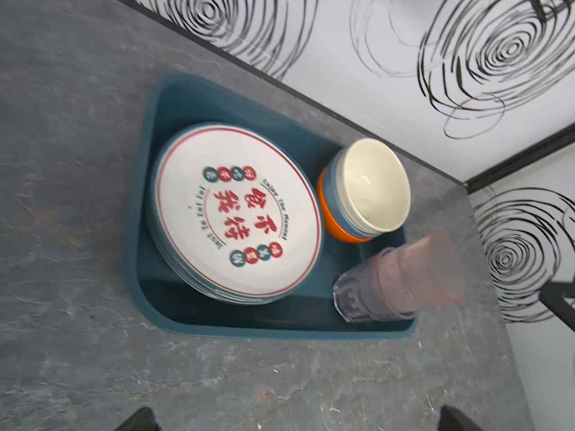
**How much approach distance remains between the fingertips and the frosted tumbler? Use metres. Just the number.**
0.217

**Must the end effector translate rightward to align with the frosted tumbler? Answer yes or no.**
yes

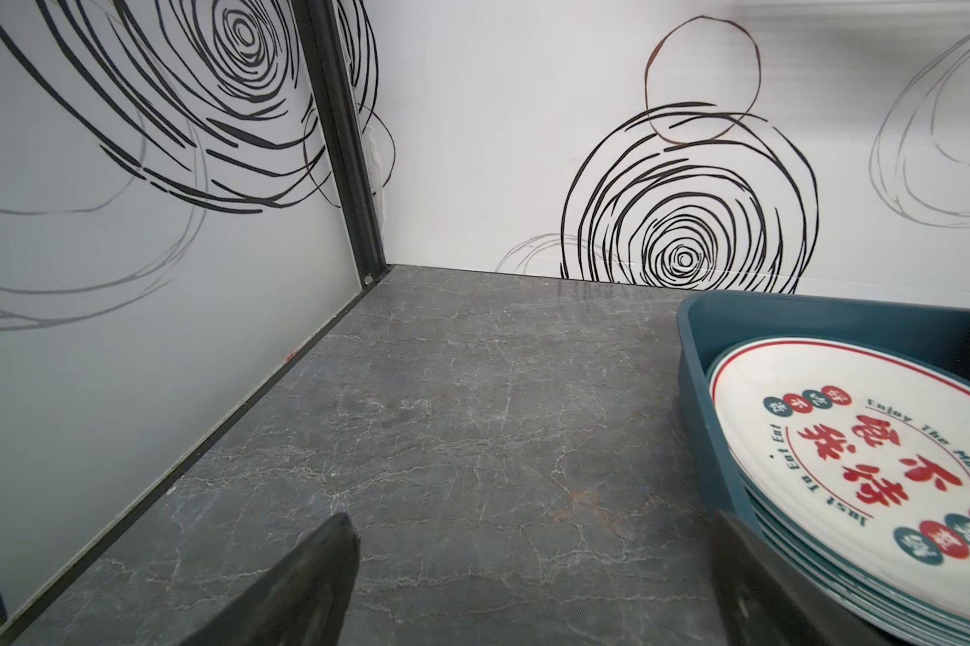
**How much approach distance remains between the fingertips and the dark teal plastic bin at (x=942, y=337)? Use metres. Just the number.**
0.195

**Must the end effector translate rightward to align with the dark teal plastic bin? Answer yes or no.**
yes

